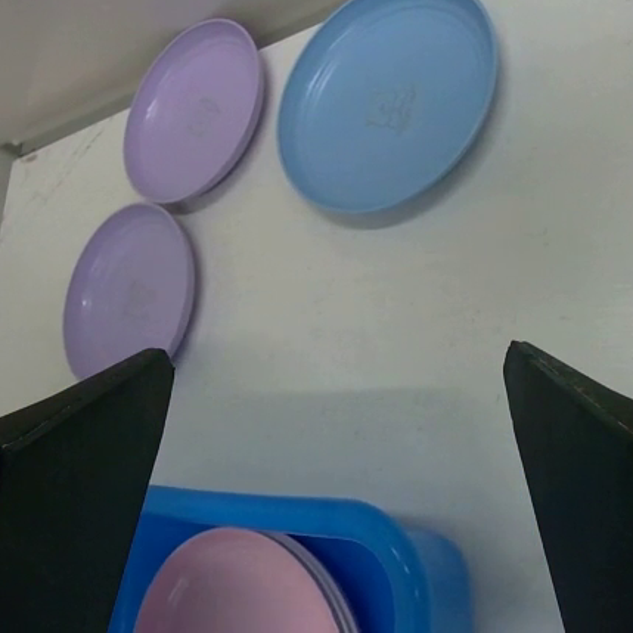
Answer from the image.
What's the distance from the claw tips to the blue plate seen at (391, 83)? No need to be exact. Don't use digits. thirty-seven centimetres
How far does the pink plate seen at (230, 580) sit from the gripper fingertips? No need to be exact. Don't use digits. thirty-five centimetres
